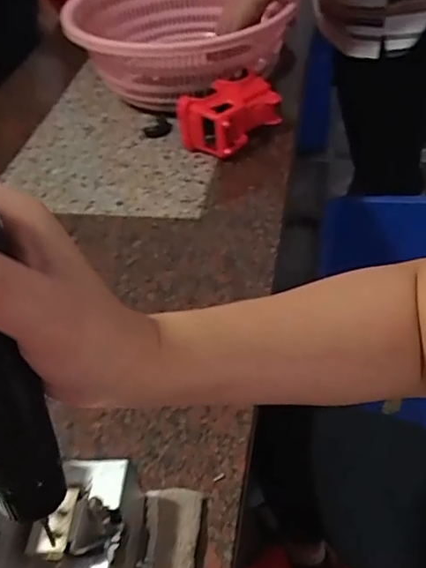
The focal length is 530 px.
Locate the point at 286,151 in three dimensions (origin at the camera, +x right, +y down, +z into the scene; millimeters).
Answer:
(117, -207, 864)

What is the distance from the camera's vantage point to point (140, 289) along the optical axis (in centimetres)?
64.8

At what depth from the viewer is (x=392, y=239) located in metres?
1.245

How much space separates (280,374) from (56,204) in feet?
1.959

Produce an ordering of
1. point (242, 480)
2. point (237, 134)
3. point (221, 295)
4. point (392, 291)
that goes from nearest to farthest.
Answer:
point (392, 291) → point (242, 480) → point (221, 295) → point (237, 134)

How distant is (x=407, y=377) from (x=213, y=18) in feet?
3.217

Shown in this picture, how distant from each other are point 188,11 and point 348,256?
629mm

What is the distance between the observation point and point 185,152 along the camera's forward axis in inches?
34.55

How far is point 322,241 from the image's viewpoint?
1.298 metres

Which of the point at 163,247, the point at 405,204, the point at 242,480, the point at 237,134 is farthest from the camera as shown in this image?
the point at 405,204

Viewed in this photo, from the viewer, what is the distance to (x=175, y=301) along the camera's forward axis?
641mm

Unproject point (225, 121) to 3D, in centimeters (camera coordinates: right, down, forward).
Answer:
(1.9, -22.8, 78.7)

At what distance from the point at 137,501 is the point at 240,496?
0.290 feet

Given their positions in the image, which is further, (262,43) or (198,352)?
(262,43)

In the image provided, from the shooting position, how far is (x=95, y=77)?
111.3 centimetres

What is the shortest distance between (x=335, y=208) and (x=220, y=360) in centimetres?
102.2

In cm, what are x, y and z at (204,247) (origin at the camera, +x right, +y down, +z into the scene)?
(-1.1, -4.6, 70.3)

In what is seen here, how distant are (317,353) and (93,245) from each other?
47.7 centimetres

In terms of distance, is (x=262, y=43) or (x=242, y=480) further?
(x=262, y=43)

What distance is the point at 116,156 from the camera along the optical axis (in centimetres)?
87.3

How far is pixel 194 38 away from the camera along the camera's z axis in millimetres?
1122

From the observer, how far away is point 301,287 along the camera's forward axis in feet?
1.082

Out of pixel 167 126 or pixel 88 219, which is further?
pixel 167 126
